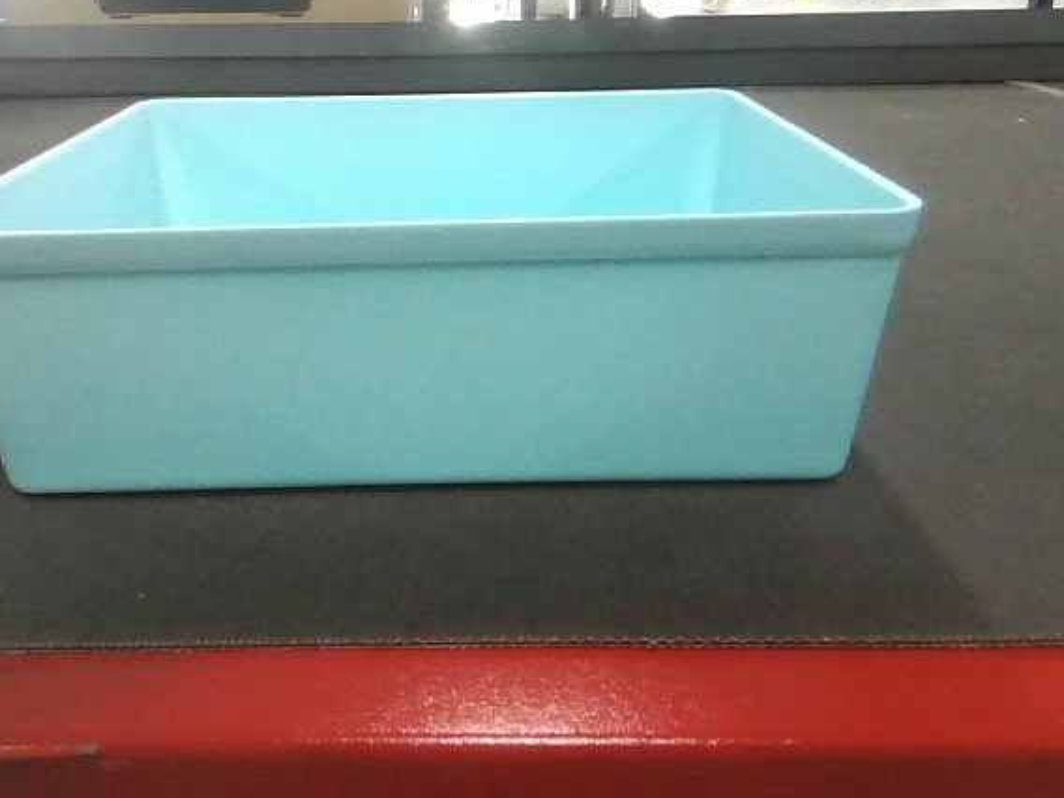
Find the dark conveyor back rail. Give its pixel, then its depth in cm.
(855, 49), 105.0 cm
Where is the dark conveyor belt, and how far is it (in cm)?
(943, 525), 30.3 cm
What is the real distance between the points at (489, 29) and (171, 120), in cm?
62.4
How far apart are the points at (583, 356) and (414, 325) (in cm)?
5.7
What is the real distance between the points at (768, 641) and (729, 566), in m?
0.03
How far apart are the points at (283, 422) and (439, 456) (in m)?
0.06
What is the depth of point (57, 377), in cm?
30.8
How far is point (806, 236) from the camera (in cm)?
28.3
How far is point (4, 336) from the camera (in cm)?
30.1
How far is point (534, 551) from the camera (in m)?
0.30
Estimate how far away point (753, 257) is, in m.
0.29
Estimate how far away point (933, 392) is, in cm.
38.6
